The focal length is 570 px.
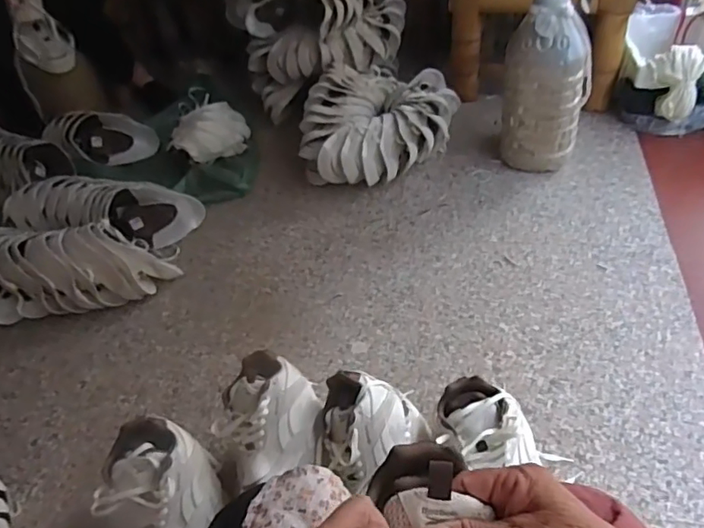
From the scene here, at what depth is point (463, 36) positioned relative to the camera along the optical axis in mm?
1711

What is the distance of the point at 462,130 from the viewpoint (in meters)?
1.81

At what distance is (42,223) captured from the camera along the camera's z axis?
1.38m

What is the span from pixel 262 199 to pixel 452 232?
0.52 m

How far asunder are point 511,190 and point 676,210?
1.285 ft

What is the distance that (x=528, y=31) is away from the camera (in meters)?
1.32

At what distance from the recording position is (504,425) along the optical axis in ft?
2.53

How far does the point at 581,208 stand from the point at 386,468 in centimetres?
110.8

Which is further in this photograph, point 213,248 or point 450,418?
point 213,248

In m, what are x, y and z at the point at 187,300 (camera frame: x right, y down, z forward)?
(-0.363, 0.082, 1.258)

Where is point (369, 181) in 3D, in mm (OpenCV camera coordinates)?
(46, -210, 1456)

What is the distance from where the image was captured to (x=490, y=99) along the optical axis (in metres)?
1.75

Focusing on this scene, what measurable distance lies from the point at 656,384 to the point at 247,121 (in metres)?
1.36

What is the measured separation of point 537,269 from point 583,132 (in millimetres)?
597

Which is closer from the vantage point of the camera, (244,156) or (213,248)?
(213,248)

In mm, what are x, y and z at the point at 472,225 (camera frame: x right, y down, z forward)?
(290, -92, 1352)

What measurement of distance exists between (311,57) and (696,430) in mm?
1383

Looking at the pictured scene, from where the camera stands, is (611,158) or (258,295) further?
(611,158)

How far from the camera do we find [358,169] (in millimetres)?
1442

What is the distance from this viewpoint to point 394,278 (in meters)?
1.24

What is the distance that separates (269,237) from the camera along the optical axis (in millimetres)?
1398

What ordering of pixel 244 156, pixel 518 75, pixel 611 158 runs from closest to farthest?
pixel 518 75, pixel 611 158, pixel 244 156

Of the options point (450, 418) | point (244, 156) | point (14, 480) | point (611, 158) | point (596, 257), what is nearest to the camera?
point (450, 418)
